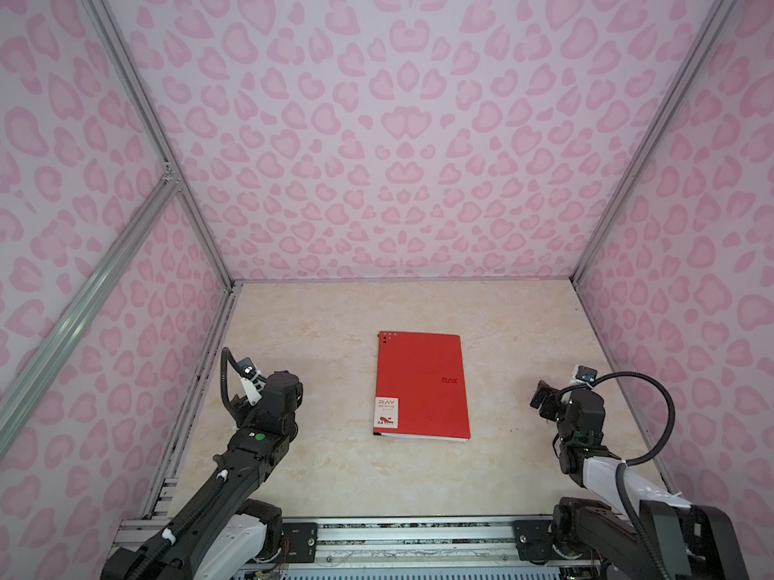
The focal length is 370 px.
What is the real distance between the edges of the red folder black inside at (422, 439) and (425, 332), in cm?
30.9
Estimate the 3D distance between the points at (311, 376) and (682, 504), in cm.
80.1
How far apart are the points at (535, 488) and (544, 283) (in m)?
0.667
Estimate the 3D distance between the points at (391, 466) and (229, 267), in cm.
83.0
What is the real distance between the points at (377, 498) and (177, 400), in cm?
60.9
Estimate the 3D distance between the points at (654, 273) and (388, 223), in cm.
71.5
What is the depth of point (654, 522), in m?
0.433
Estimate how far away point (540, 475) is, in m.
0.838
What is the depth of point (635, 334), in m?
1.002
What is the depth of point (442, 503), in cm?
80.3
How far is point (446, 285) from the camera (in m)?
1.223
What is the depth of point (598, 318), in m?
1.167
